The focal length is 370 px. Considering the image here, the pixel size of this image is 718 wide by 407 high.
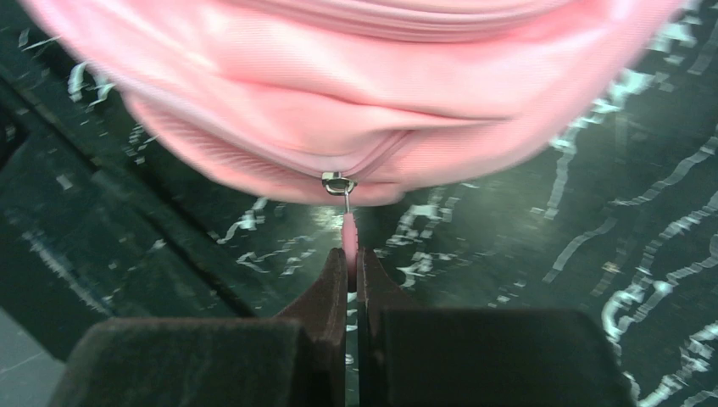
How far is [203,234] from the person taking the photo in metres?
0.238

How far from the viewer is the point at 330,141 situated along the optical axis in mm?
140

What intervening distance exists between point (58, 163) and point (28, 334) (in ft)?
0.401

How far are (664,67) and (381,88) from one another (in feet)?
0.599

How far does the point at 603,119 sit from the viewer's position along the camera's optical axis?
0.210 m

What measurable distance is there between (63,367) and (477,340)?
12.88 inches

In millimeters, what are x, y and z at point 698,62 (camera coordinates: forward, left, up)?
(203, -189, 79)

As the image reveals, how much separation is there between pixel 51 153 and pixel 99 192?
4.2 centimetres

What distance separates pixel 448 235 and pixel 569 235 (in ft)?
0.236

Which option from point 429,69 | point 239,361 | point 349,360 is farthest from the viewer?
point 429,69

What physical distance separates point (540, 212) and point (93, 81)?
0.290 metres

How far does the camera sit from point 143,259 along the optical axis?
245 millimetres

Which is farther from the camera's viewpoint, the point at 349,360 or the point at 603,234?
the point at 603,234

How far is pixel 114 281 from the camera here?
248 mm

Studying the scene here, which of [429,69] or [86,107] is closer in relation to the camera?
[429,69]

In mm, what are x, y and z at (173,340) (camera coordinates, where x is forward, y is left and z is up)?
(33, 17, -12)

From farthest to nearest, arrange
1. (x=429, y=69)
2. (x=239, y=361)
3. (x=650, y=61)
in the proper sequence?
1. (x=650, y=61)
2. (x=429, y=69)
3. (x=239, y=361)

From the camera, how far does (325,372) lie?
50mm

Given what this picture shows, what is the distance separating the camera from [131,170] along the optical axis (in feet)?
0.778

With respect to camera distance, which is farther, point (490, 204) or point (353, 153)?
point (490, 204)

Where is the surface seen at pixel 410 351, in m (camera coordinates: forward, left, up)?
(0.032, -0.005, -0.013)

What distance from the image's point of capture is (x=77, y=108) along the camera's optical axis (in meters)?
0.236

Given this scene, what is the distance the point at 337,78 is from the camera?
13.3 centimetres
